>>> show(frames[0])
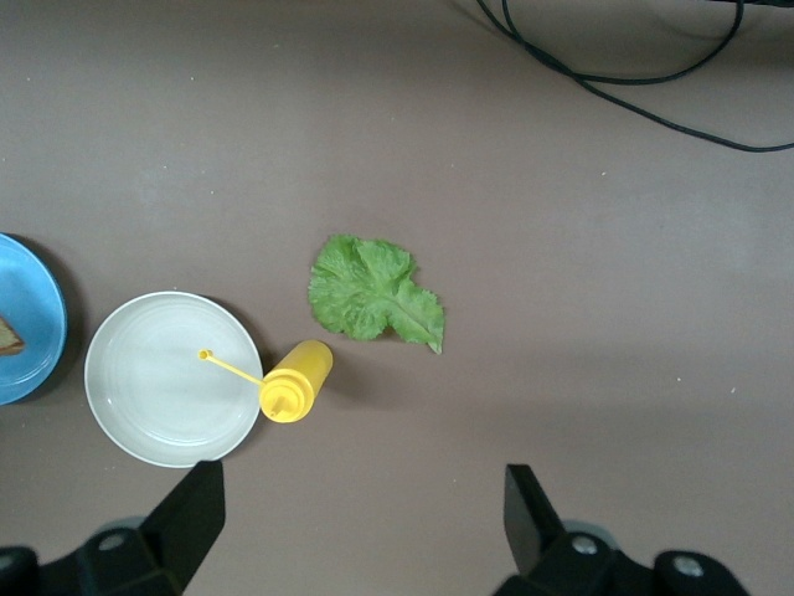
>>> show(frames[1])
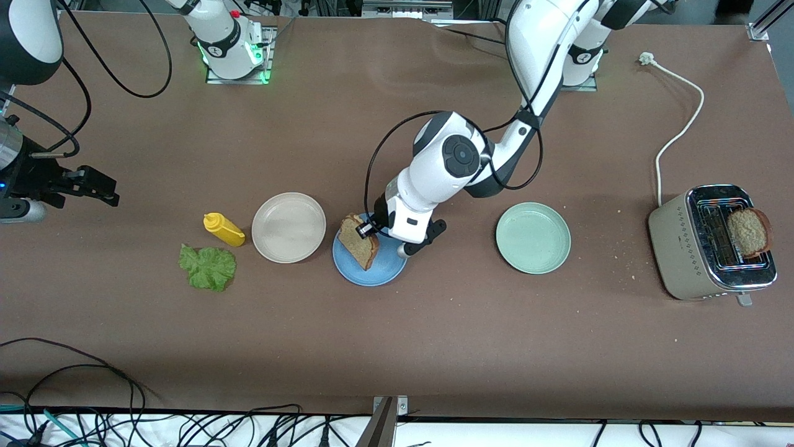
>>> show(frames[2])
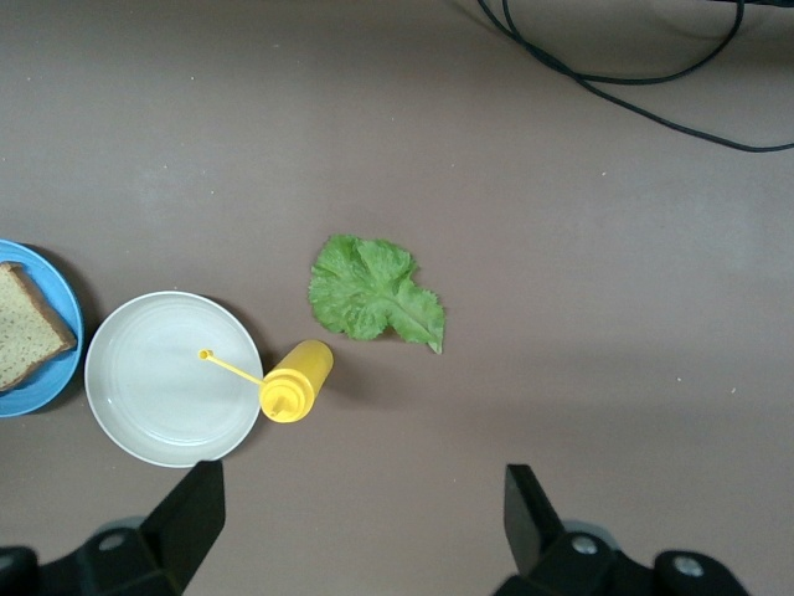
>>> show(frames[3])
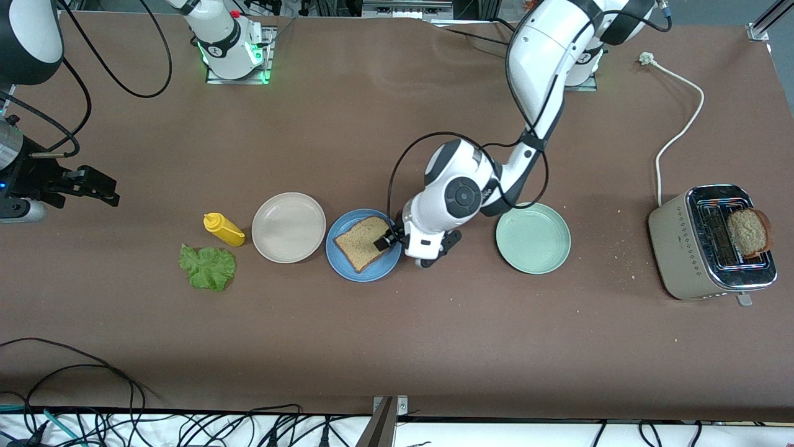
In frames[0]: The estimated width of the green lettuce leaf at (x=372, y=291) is 15 cm.
